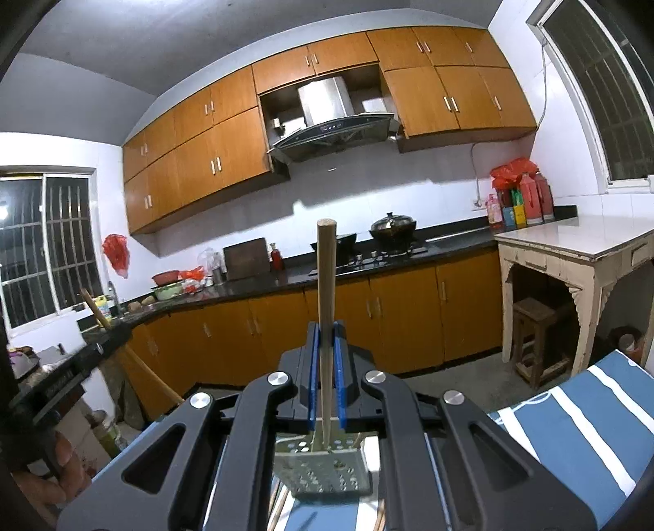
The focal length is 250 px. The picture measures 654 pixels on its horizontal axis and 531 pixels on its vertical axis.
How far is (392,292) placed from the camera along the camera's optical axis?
137.1 cm

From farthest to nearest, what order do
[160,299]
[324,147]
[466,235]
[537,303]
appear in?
[160,299], [324,147], [466,235], [537,303]

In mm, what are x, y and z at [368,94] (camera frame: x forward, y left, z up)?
(1714, -345, 1411)

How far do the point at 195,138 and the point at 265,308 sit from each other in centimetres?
144.9

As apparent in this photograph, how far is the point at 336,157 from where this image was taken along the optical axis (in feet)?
6.092

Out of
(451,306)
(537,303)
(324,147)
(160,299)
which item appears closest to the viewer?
(537,303)

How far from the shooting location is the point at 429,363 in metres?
1.416

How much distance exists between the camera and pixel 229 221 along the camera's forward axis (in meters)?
2.099

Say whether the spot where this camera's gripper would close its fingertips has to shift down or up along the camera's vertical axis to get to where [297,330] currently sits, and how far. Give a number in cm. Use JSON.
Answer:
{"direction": "down", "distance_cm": 36.4}

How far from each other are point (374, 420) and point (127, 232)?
2.749 m

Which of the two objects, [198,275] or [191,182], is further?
[198,275]

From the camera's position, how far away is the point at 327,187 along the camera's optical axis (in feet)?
6.253

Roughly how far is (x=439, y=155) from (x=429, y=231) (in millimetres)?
618

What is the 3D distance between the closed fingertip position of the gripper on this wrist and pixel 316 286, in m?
1.325

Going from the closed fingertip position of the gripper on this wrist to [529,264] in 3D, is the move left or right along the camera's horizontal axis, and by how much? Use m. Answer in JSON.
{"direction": "right", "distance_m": 0.905}

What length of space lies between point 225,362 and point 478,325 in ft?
5.752

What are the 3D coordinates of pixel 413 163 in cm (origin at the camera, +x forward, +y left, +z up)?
(175.6, -67.3, 78.9)

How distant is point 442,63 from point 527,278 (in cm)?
157.9

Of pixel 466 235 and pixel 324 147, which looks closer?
pixel 466 235

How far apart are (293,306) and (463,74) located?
202.0 cm

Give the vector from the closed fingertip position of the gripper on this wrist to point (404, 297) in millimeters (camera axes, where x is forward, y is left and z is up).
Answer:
(1234, -435, -142)

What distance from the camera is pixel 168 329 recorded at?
1.655 metres

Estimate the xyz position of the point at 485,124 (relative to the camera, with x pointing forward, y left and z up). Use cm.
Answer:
(126.9, -108.3, 96.2)

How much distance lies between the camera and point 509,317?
1169 millimetres

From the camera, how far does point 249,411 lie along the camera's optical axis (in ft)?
0.197

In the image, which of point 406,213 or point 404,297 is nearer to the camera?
point 404,297

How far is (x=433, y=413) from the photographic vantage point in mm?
61
